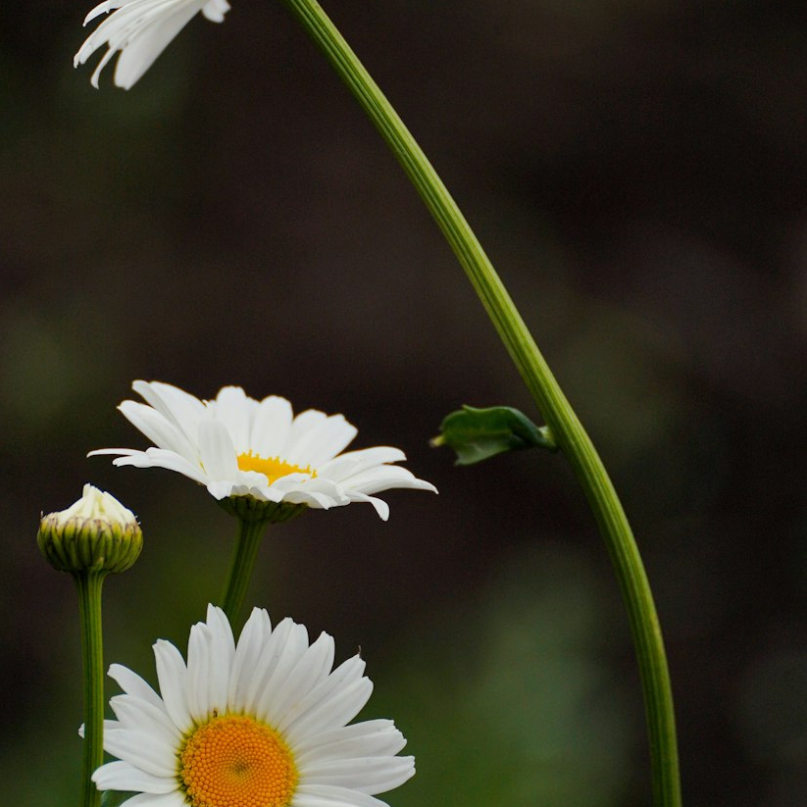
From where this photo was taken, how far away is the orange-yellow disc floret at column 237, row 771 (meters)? 0.316 m
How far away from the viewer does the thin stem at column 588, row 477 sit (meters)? 0.338 m
